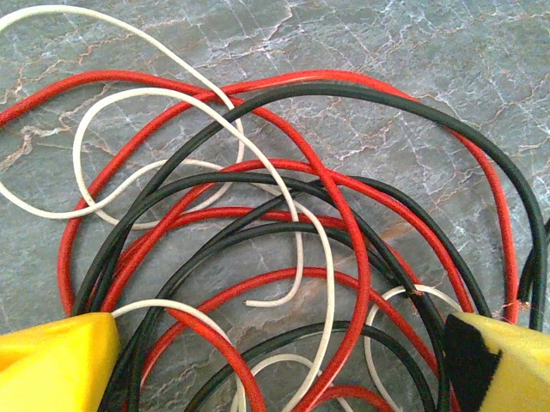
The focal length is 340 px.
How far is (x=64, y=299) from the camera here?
0.099 meters

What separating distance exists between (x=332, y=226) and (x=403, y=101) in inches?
1.91

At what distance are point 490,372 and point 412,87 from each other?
0.104 m

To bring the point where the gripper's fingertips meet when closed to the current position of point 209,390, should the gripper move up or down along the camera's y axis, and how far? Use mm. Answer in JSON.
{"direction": "down", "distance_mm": 19}

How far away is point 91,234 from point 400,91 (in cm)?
12.4

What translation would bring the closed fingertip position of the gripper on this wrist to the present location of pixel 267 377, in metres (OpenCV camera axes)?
(-0.002, 0.019, 0.011)

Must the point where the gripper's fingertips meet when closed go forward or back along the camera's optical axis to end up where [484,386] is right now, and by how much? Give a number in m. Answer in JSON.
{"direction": "back", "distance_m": 0.018}

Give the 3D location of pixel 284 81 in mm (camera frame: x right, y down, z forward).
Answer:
(5, -47, 125)

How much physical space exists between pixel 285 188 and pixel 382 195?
0.107 feet

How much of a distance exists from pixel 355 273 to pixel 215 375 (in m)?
0.055

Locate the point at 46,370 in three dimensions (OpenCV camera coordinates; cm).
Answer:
(-4.7, 3.5, 7.1)

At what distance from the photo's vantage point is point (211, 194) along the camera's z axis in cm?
11.4

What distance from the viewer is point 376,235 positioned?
111mm

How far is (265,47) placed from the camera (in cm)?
12.9

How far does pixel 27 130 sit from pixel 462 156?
6.16 inches

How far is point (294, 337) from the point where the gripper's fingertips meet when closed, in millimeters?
14

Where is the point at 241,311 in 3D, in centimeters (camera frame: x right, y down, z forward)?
(-1.0, 3.3, 10.8)

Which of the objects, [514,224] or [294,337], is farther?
[514,224]

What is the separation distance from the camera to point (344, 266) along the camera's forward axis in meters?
0.116

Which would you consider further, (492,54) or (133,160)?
(492,54)

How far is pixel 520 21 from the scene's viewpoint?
0.150 meters

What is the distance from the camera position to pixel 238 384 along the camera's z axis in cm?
10.3

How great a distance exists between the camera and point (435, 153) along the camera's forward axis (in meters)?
0.130

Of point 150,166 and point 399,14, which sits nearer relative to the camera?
point 150,166

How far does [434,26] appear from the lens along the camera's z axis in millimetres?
142
